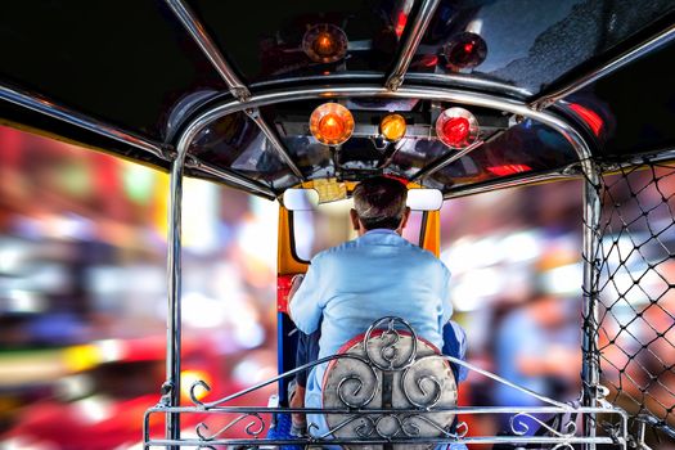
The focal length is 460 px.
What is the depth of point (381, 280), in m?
1.07
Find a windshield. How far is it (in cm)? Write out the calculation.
Position in the image: (336, 228)
Edges: (293, 230), (422, 221)
Span in the image = sqrt((422 - 293)^2 + (230 - 221)^2) = 129 px
True span ≈ 59.6 cm
Distance = focal length * true span / span in the image = 460 * 59.6 / 129 = 212.5 cm
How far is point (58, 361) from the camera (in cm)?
193.5
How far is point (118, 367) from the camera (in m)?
2.18
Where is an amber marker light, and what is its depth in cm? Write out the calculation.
Position in the image: (332, 124)
Edges: (310, 120), (352, 127)
Span in the image = sqrt((352 - 310)^2 + (127 - 120)^2) = 43 px
True span ≈ 11.2 cm
Distance = focal length * true span / span in the image = 460 * 11.2 / 43 = 119.8 cm
